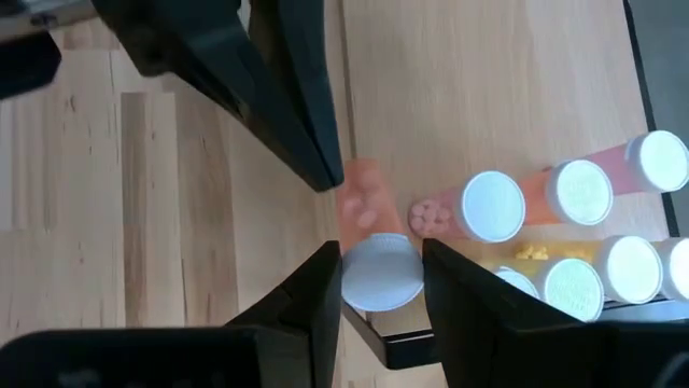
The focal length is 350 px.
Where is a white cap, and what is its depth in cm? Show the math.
Pixel: (381, 263)
Edges: (382, 234), (382, 310)
Size in pixels = 310 − 234 = 76 px
Actual size ≈ 2.4 cm
Distance from the camera = focal length × actual size / size in pixels = 350 × 2.4 / 76 = 11.1 cm
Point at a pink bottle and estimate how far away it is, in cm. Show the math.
Pixel: (644, 165)
Edges: (631, 140), (650, 191)
Size in pixels = √((650 − 631)² + (191 − 140)²) = 54 px
Actual size ≈ 2.3 cm
Distance from the camera = focal length × actual size / size in pixels = 350 × 2.3 / 54 = 14.9 cm
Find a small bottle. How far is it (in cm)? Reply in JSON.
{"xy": [475, 210], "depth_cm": 12.5}
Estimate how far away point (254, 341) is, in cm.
3.4
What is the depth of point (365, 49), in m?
0.192
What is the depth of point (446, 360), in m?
0.083
